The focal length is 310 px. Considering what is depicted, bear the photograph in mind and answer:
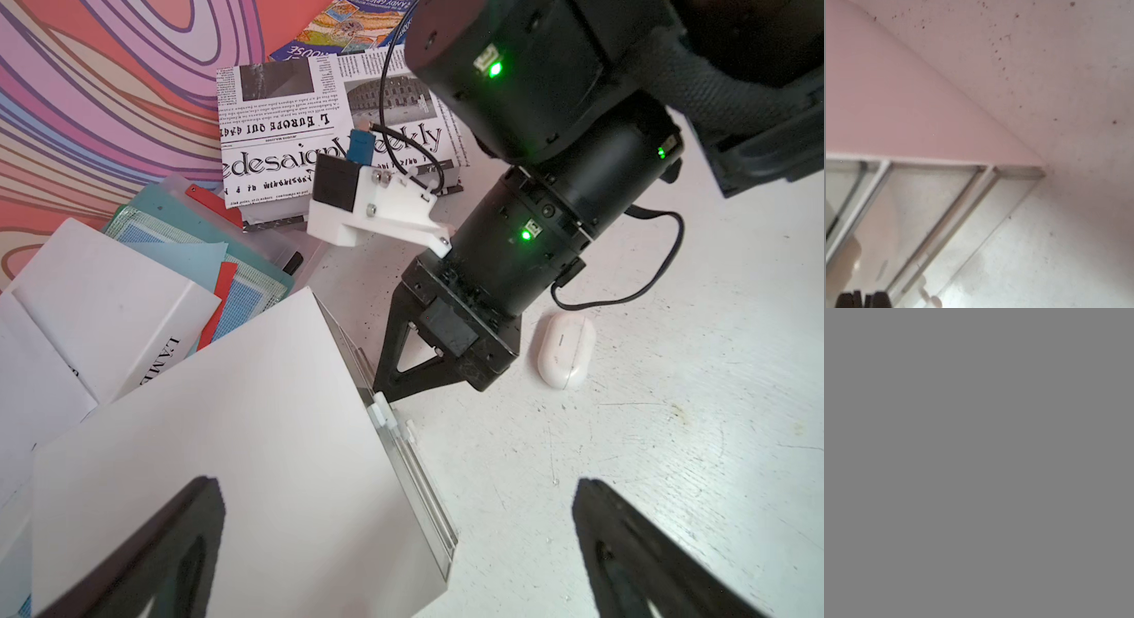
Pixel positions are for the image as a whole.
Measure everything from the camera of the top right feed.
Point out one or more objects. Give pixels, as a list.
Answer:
- small white knob [930,306]

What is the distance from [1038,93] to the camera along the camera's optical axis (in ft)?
0.497

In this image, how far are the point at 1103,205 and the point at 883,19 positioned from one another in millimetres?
154

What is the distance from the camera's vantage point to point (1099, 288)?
141mm

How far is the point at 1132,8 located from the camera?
0.138 m

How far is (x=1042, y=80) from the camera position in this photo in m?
0.151

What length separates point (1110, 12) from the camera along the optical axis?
0.141m

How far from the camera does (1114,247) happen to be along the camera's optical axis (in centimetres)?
13.9

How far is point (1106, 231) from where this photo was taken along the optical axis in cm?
14.0

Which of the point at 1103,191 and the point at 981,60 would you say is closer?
the point at 1103,191

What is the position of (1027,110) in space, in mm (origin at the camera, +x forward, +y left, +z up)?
(153, -19, 18)

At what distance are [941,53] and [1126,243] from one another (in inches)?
4.44

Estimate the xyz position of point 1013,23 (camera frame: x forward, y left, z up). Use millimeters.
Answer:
(157, -14, 57)

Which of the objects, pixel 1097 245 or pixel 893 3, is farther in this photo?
pixel 893 3

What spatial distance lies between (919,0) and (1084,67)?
98 millimetres

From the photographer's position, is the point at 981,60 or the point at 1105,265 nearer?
the point at 1105,265

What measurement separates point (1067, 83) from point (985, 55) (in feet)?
0.130

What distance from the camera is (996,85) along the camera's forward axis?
160mm
